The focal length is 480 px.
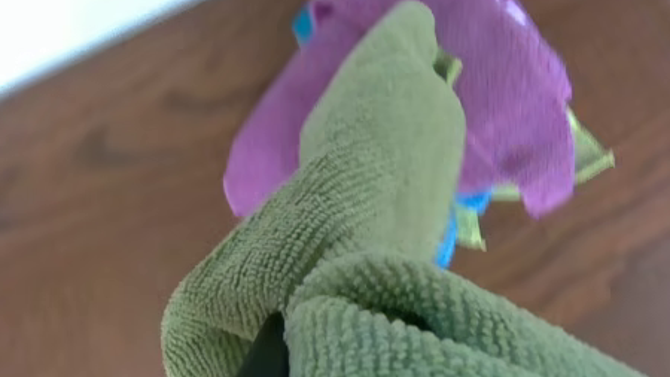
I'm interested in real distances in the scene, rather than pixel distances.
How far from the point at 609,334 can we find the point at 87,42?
0.442 metres

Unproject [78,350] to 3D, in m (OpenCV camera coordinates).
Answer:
(-0.182, 0.115, 0.331)

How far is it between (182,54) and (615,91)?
336 mm

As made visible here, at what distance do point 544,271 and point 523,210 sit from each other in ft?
0.143

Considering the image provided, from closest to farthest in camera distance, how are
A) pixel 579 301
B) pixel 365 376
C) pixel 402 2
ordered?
pixel 365 376 → pixel 402 2 → pixel 579 301

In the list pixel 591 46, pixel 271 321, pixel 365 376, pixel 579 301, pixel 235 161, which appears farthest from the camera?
pixel 591 46

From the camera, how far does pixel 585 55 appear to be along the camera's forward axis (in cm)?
38.1

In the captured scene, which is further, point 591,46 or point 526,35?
point 591,46

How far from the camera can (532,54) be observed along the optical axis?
0.946 feet

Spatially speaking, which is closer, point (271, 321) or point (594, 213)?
point (271, 321)

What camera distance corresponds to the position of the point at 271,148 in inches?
12.06

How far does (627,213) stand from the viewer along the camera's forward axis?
0.355 meters

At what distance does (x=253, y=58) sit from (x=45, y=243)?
21.3cm

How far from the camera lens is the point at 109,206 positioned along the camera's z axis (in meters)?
0.353

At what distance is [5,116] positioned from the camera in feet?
1.207

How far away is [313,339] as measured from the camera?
0.074 m

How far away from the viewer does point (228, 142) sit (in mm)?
366

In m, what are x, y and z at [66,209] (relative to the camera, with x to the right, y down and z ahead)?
(-0.205, 0.016, 0.352)

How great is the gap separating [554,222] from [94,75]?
1.214 ft

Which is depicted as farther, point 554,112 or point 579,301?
point 579,301

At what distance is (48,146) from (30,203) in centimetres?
4.6

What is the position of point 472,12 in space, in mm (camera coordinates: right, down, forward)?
(83, -106, 295)

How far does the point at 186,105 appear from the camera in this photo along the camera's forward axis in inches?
14.64
